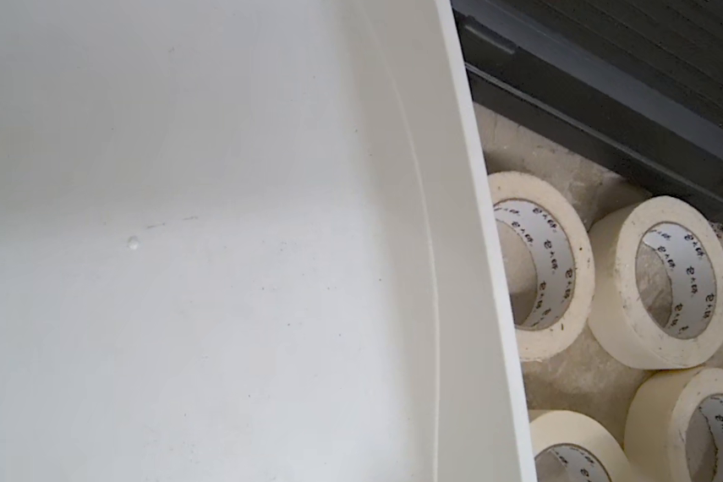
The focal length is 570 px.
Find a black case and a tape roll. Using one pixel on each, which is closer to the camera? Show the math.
Black case: at (670, 83), depth ≈ 37.7 cm
Tape roll: at (692, 273), depth ≈ 44.0 cm
Comparison: 37.7 < 44.0
Closer: black case
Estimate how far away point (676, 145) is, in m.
0.393
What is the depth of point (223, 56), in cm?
34.0
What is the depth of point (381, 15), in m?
0.336
